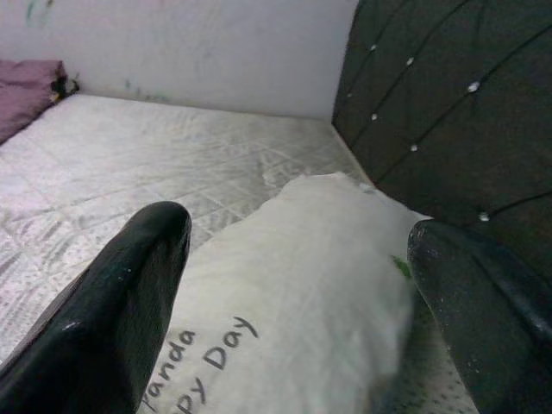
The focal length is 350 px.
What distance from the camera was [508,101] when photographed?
572 mm

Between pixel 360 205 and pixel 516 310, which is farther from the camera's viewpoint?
pixel 360 205

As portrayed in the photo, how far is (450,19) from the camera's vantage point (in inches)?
29.15

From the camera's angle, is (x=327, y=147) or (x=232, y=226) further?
(x=327, y=147)

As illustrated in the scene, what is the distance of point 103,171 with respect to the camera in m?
0.90

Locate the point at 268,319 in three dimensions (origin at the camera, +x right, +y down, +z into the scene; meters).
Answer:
(-0.011, 0.121, 0.379)

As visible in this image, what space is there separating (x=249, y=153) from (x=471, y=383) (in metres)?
1.07

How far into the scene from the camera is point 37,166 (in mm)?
873

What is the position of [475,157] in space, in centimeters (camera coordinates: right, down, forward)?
(35.2, -8.7, 63.5)

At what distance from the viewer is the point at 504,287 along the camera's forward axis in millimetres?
65

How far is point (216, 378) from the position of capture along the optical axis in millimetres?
342

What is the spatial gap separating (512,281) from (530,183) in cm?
56.0

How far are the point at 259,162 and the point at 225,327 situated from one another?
74.7cm

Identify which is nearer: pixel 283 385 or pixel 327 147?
pixel 283 385

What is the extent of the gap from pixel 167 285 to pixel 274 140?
1183mm

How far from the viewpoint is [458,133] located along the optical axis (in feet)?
2.25

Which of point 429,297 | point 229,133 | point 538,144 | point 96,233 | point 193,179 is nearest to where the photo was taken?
point 429,297

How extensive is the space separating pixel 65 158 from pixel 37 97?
0.43 metres

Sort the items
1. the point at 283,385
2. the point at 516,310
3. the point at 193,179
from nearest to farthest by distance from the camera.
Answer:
the point at 516,310, the point at 283,385, the point at 193,179

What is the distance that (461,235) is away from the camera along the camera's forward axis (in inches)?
3.28

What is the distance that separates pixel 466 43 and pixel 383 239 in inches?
17.40

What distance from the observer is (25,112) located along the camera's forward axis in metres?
1.08

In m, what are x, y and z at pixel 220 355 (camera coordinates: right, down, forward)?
(-0.058, 0.149, 0.352)
